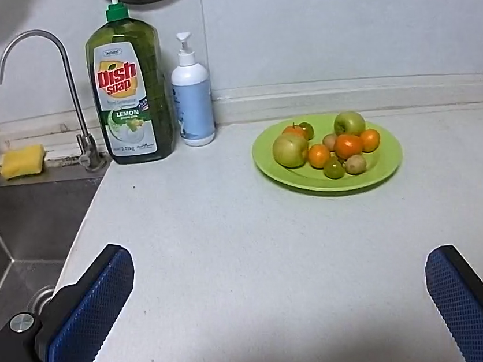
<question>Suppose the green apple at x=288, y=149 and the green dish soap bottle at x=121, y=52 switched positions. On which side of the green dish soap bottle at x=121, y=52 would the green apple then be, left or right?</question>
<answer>left</answer>
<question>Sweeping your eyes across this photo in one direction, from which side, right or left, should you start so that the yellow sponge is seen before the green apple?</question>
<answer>left</answer>
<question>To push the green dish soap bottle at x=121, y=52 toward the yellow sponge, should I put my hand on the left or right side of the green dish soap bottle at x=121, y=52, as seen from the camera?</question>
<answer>right</answer>
